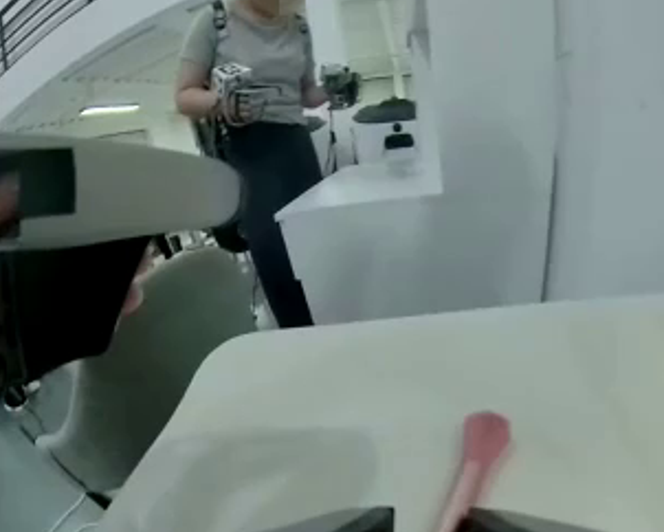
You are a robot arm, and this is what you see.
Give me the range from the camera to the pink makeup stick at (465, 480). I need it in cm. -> 9.2 cm
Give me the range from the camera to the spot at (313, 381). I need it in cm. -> 16.8 cm
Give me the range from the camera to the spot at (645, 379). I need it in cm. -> 10.5 cm
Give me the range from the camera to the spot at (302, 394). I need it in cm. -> 16.0 cm
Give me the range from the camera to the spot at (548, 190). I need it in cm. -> 59.9 cm
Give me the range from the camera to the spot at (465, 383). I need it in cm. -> 13.9 cm
